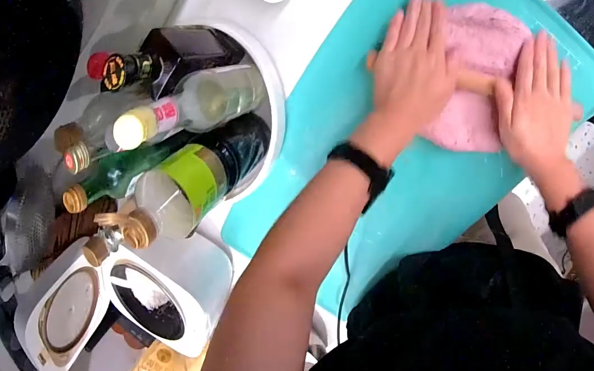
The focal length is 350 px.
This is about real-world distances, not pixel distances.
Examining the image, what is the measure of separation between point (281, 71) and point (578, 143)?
47.16 inches

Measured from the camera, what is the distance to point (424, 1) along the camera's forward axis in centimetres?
34.4

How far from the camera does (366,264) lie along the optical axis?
54.6 cm

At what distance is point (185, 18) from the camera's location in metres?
0.498

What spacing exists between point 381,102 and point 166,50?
0.818 ft

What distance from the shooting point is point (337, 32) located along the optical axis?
0.417 meters

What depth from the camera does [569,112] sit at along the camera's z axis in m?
0.304

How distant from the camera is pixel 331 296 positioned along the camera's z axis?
0.598 meters

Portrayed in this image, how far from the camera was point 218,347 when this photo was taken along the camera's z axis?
262 millimetres

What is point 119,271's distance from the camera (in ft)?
1.934

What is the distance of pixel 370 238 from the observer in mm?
536

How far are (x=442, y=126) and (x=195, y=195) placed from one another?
0.983 ft

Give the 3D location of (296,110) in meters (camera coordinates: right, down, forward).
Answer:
(-0.003, -0.105, 0.481)

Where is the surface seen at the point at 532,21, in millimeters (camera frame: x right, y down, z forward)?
(258, -205, 304)

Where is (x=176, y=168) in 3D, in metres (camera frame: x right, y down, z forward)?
(-0.122, -0.018, 0.332)
